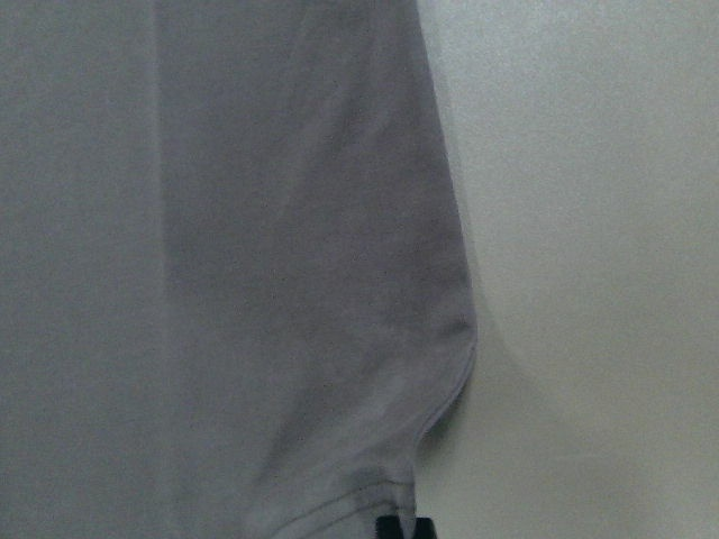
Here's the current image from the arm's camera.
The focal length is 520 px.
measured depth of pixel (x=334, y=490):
199 millimetres.
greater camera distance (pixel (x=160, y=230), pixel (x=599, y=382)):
Pixel (x=160, y=230).
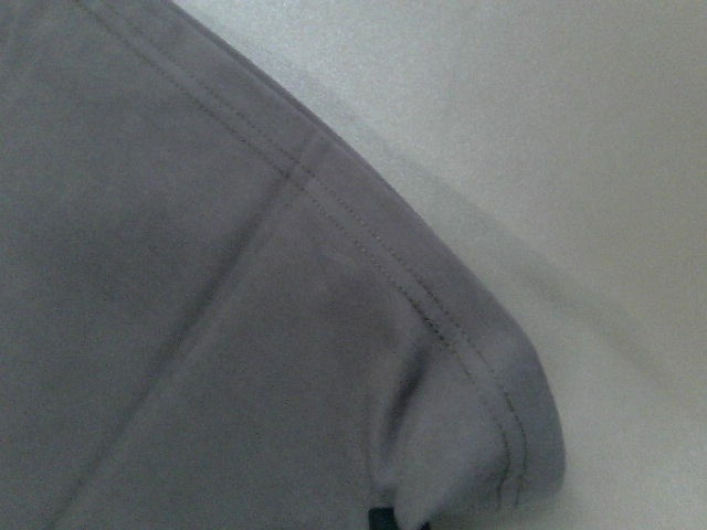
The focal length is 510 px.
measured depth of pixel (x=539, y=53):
179 millimetres.
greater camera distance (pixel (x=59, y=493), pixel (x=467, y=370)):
Pixel (x=59, y=493).
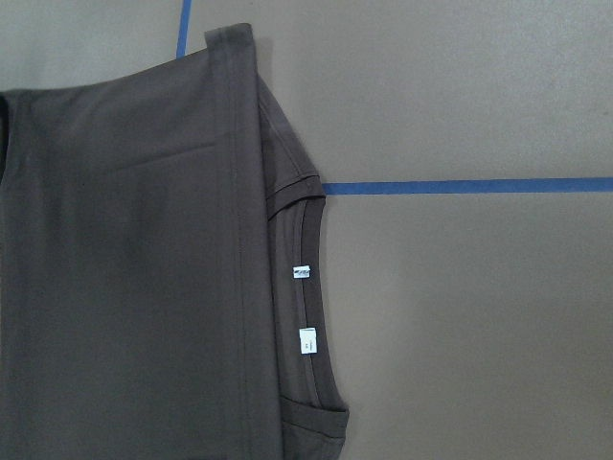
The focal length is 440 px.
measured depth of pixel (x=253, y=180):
389 millimetres.
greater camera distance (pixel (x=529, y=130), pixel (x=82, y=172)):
Pixel (x=82, y=172).
